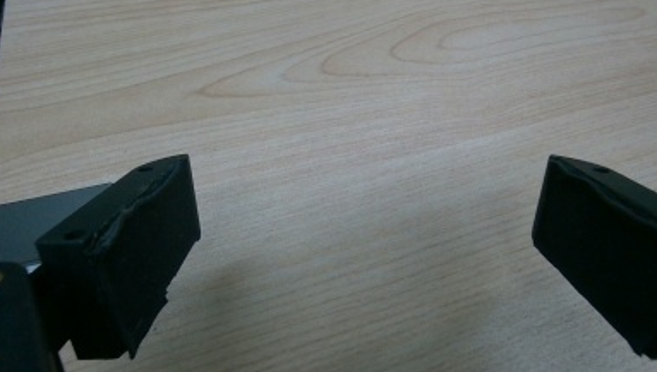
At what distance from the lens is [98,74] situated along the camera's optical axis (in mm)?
141

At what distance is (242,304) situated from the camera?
0.104 metres

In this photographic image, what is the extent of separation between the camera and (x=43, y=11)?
0.156 m

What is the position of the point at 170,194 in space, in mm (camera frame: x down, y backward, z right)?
(2, -78, -33)

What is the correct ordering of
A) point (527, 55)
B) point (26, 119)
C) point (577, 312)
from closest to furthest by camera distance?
1. point (577, 312)
2. point (26, 119)
3. point (527, 55)

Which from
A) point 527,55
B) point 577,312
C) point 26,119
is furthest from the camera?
point 527,55

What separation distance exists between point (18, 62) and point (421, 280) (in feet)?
0.544

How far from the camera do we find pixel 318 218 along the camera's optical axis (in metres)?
0.116

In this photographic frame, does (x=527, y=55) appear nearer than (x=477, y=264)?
No

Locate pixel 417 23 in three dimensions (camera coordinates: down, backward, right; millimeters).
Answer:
(-71, -160, 39)

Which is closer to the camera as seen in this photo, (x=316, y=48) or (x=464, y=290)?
(x=464, y=290)

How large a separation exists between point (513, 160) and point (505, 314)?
54 millimetres

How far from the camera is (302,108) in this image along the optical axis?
13.6 centimetres

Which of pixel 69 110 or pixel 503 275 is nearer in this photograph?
pixel 503 275

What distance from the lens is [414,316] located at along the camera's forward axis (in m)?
0.103

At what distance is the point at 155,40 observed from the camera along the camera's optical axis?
150mm

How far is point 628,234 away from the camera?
64 millimetres

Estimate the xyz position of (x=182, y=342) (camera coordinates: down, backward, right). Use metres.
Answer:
(0.041, -0.099, -0.038)

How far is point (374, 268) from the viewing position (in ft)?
0.358

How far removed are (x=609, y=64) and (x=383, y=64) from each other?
98 mm

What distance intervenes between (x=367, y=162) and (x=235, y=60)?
6.7cm

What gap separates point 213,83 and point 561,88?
0.137 m
